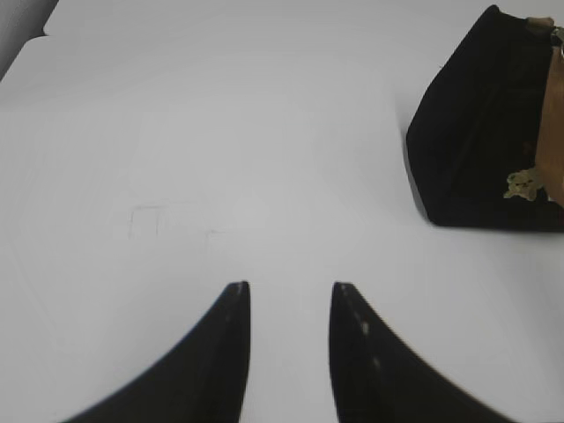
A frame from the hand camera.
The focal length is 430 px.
Need depth of pixel x=234, y=80 from the camera.
Answer:
22.3 inches
Need depth of pixel x=499, y=337 from the camera.
Answer:
14.0 inches
Need depth of pixel x=123, y=33 from the camera.
Answer:
24.5 inches
Need depth of pixel x=227, y=311 from the camera.
Answer:
3.8 inches
